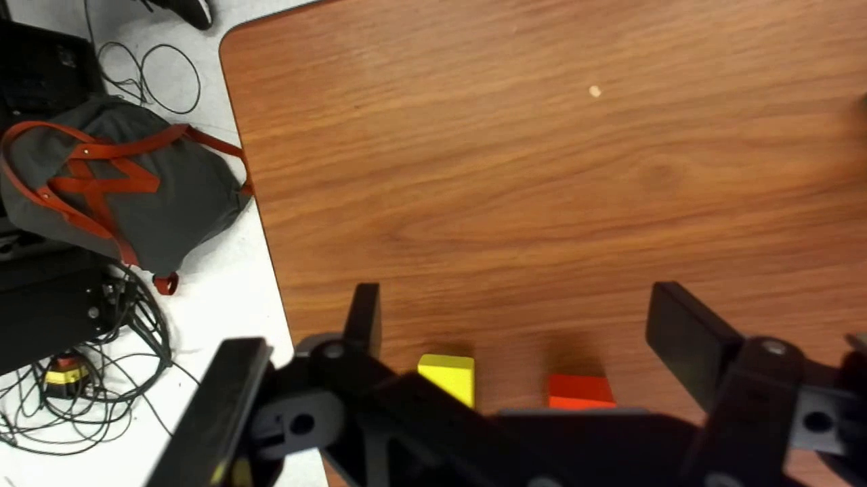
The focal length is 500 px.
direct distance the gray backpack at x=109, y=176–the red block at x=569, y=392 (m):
0.900
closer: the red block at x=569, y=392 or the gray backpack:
red block
